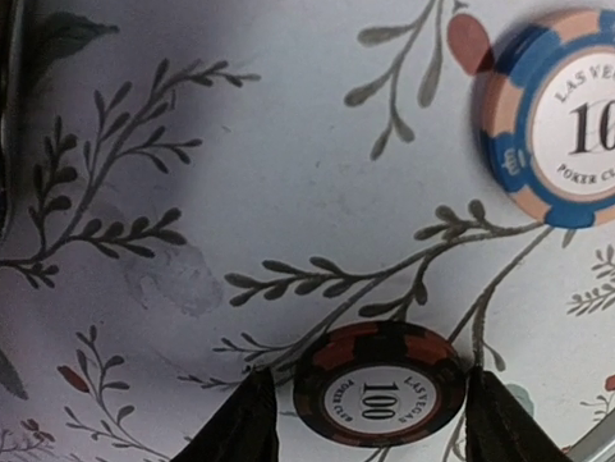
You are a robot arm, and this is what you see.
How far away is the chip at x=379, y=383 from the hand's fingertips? Roughly 8 mm
